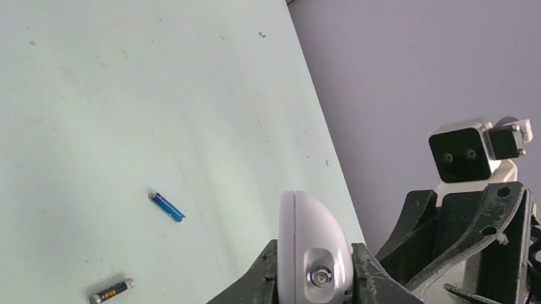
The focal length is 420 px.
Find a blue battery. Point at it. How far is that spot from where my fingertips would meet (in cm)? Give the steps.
Where the fingertips would meet: pixel (321, 252), depth ≈ 14.9 cm
Blue battery: pixel (156, 198), depth ≈ 46.1 cm
Forward = object depth - fingertip depth = 46.1 - 14.9 = 31.2 cm
Right of the fingertips ≈ -18.8 cm
Down from the fingertips ≈ -2.0 cm
Total distance = sqrt(forward^2 + right^2 + down^2) = sqrt(31.2^2 + (-18.8)^2 + (-2.0)^2) = 36.5 cm
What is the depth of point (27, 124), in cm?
37.0
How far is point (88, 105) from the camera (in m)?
0.43
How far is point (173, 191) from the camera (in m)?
0.49
